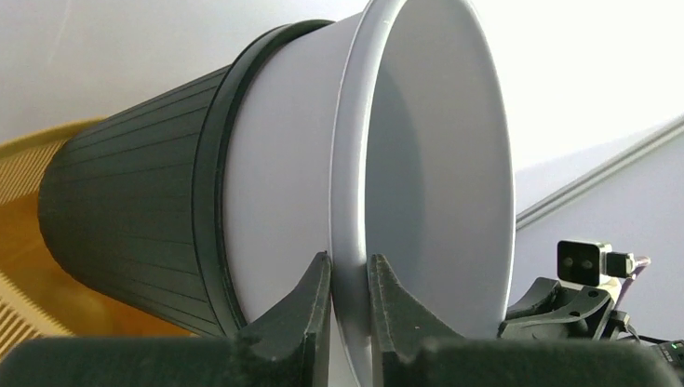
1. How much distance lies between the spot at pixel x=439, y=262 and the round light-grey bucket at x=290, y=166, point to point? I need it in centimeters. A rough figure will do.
19 centimeters
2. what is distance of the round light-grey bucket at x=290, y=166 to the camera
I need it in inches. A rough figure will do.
6 inches
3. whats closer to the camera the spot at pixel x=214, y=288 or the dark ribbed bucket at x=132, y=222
the spot at pixel x=214, y=288
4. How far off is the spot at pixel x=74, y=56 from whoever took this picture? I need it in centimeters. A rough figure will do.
51 centimeters
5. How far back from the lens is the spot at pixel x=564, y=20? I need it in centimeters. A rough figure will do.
65 centimeters
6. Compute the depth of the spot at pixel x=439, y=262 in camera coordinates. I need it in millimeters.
309 millimeters
